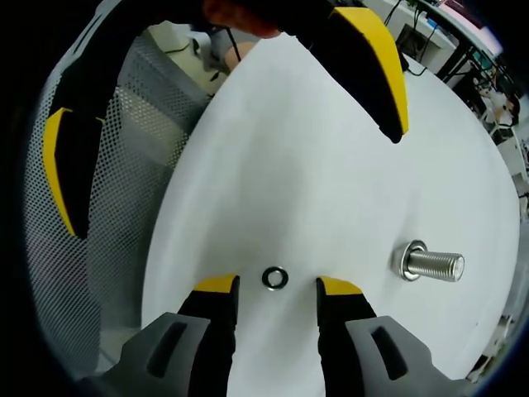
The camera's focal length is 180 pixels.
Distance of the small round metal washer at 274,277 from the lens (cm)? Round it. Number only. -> 12
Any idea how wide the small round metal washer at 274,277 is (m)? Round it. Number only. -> 0.02
